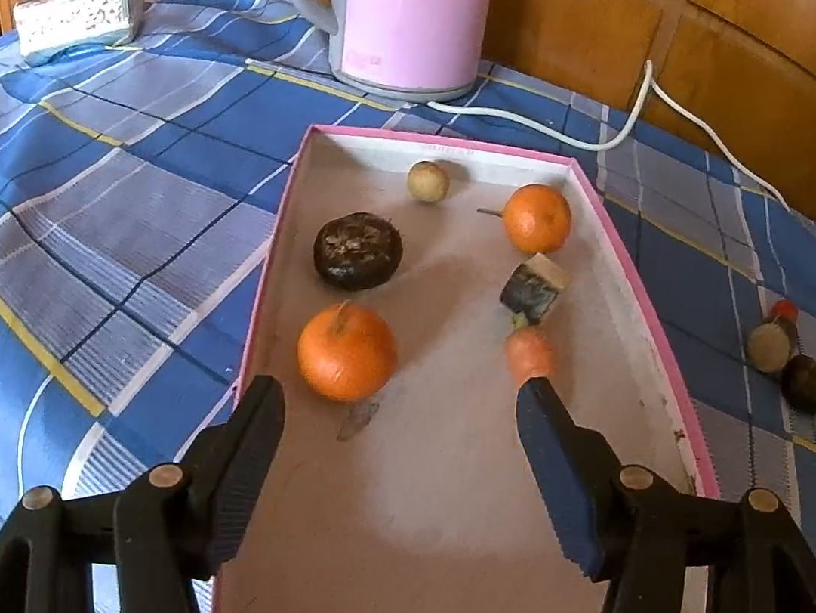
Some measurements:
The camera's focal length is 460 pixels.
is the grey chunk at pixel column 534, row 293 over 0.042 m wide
Nope.
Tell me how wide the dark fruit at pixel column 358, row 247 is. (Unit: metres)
Maybe 0.044 m.
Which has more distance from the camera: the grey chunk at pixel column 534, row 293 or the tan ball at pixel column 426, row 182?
Probably the tan ball.
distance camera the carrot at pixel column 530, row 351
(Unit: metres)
0.199 m or so.
